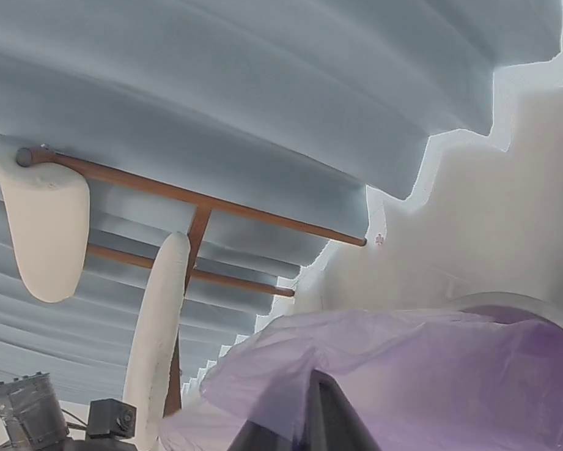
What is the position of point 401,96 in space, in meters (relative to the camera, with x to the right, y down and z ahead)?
(0.198, -0.215, 0.479)

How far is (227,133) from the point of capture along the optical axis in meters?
0.61

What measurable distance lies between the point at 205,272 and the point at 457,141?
0.70 metres

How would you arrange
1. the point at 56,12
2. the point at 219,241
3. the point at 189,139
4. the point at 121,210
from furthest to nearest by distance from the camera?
the point at 219,241 > the point at 121,210 > the point at 189,139 > the point at 56,12

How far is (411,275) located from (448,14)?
47.0 centimetres

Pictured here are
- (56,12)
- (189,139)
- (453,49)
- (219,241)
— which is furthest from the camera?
(219,241)

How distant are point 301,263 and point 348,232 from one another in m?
0.22

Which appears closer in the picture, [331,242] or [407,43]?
[407,43]

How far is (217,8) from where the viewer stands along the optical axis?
39.0 cm

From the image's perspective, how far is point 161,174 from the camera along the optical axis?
546 millimetres

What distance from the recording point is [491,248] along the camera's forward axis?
1.450 ft

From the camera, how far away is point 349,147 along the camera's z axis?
1.784ft

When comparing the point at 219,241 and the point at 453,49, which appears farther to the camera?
the point at 219,241

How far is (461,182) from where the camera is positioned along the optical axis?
0.53 metres

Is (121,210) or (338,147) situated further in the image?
(121,210)

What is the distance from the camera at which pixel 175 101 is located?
16.97 inches

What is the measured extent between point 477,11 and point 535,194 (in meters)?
0.29

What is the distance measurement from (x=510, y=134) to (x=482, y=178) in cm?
9.1

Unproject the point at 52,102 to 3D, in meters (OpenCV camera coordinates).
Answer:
(-0.401, -0.209, 0.459)

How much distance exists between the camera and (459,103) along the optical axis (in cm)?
42.2

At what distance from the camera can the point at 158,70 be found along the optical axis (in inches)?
16.03

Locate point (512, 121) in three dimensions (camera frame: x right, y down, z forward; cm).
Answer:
(40.0, -18.2, 44.7)

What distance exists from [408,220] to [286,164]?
285mm
